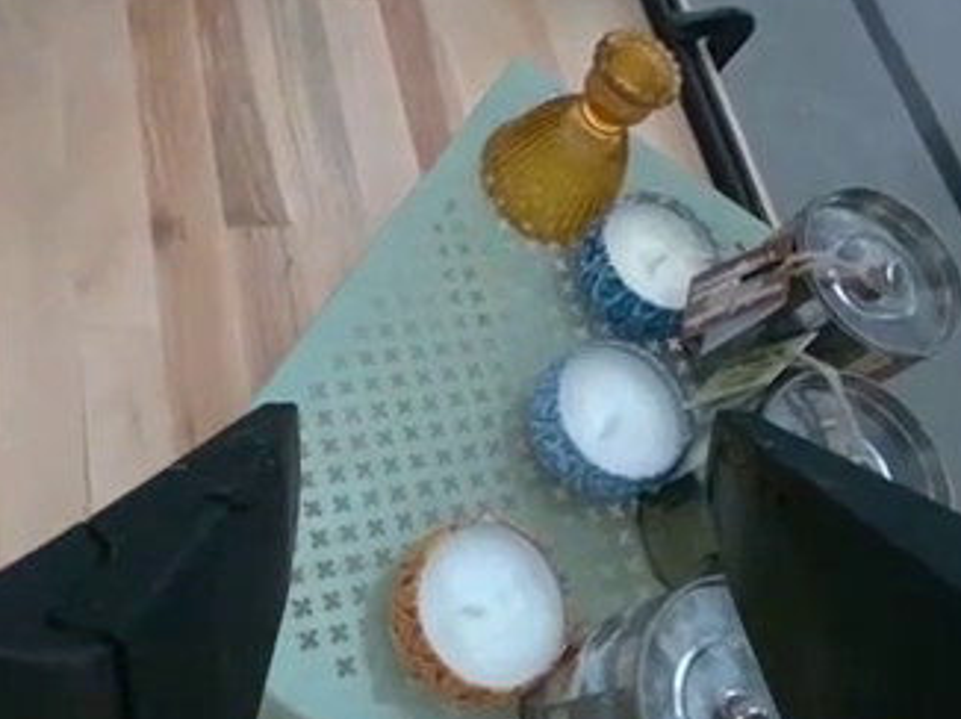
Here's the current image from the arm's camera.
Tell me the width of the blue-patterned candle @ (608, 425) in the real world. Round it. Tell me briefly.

The blue-patterned candle @ (608, 425): about 0.06m.

